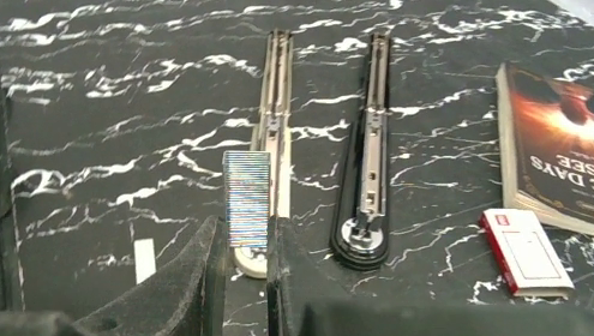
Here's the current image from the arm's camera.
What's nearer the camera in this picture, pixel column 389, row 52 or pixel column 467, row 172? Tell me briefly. Pixel column 467, row 172 is in front.
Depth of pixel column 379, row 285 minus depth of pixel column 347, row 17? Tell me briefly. Around -28.4 cm, I think.
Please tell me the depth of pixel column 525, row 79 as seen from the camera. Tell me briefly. Approximately 53.2 cm.
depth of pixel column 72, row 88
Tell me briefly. The depth is 46.7 cm.
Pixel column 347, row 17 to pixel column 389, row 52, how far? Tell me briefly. ~12.7 cm
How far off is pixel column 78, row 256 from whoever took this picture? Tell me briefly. I'd estimate 33.3 cm.
